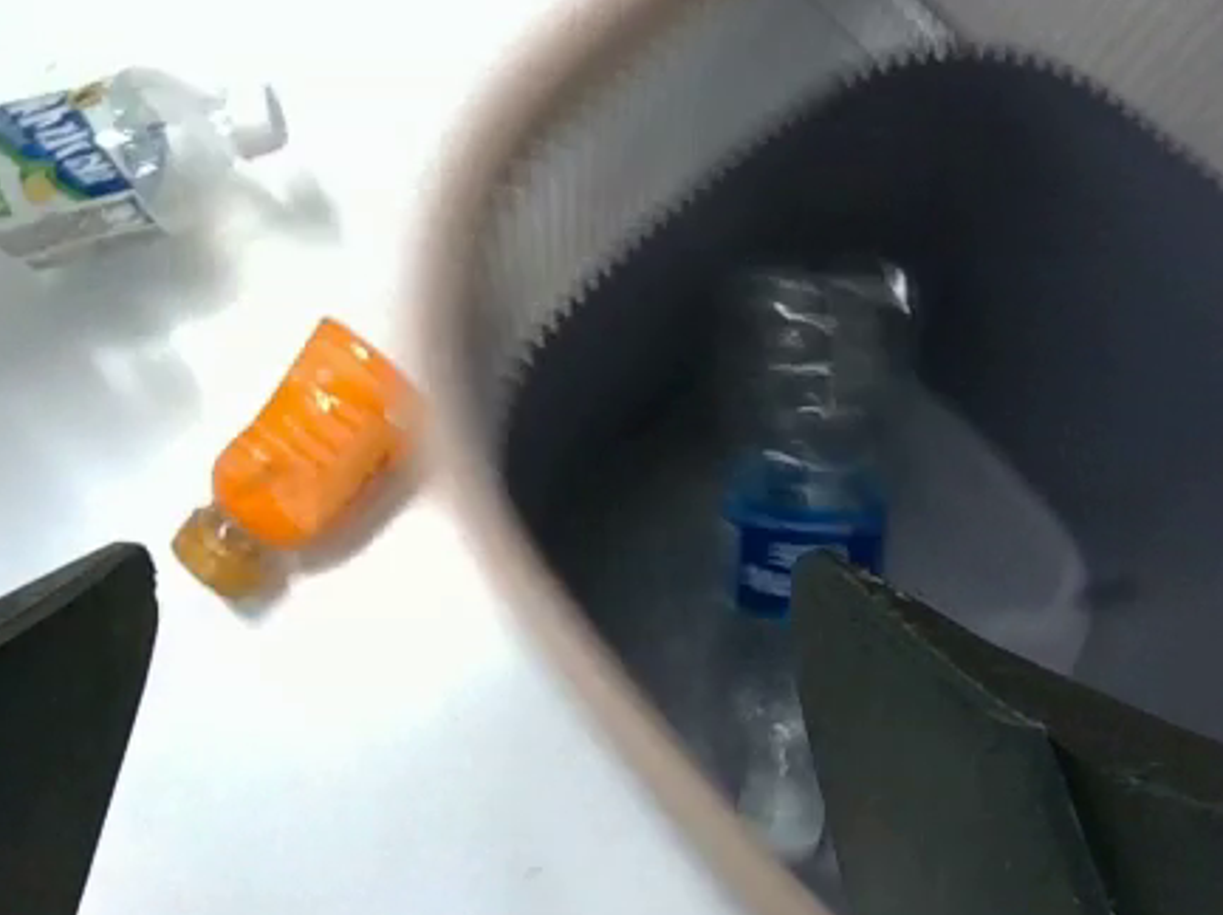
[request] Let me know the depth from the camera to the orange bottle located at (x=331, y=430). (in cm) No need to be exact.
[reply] Around 43 centimeters
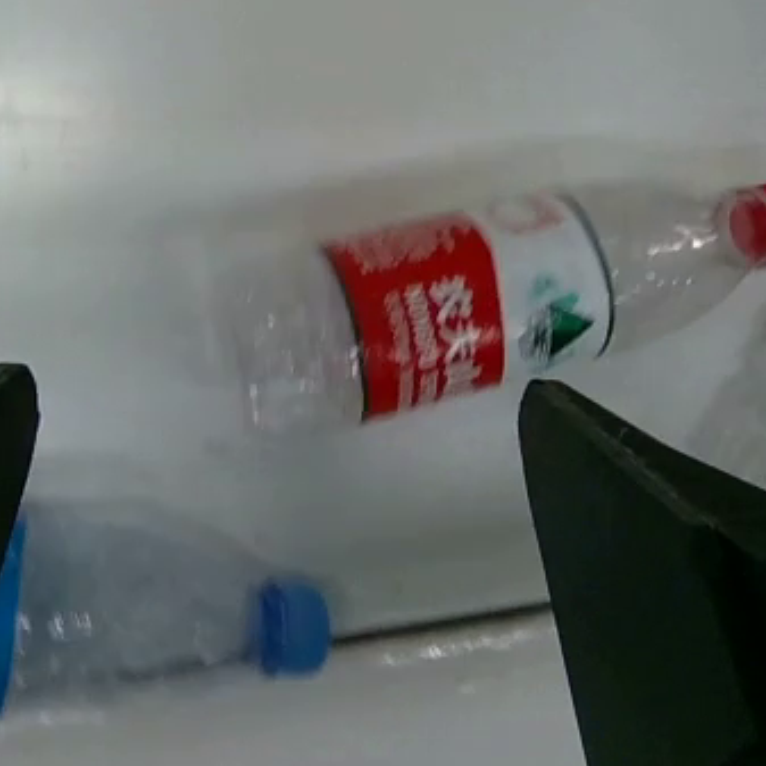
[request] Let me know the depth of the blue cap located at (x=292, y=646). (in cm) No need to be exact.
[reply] Around 32 centimeters
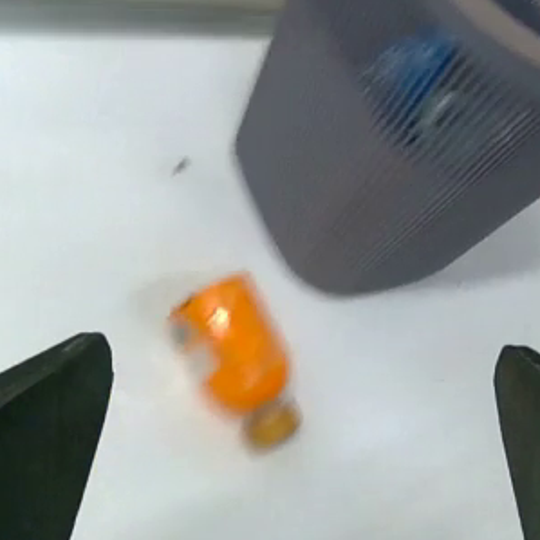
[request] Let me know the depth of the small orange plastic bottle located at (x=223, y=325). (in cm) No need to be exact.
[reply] Around 47 centimeters
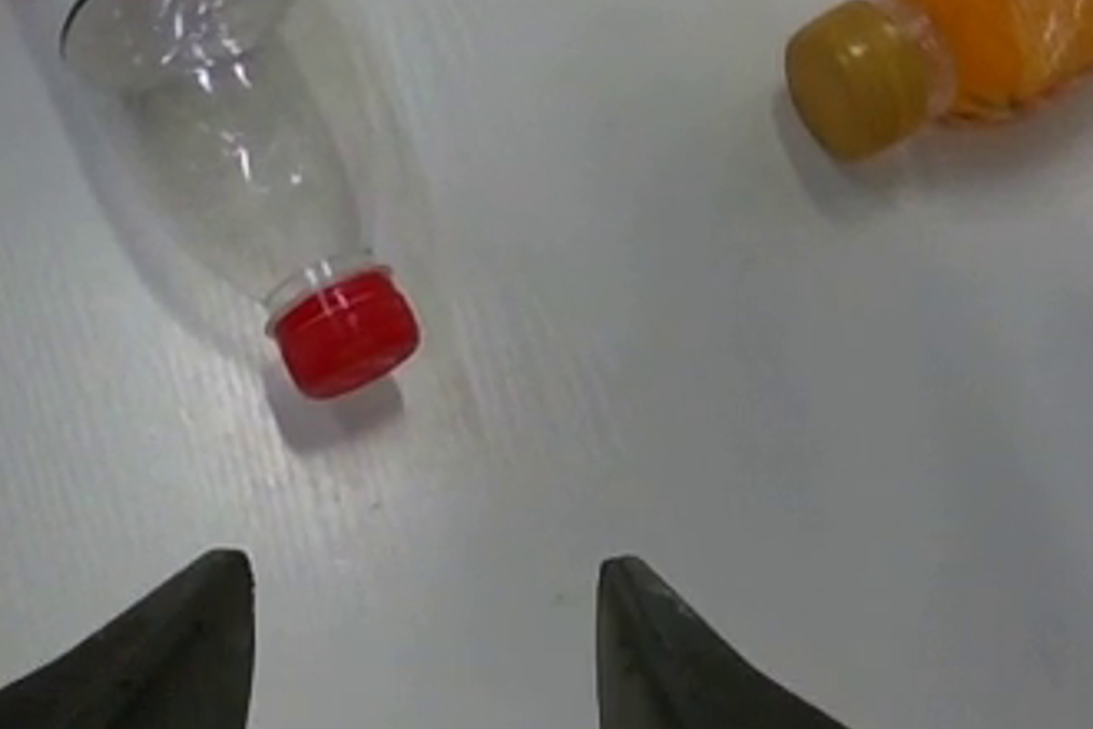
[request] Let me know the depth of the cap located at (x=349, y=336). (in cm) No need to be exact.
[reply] Around 29 centimeters
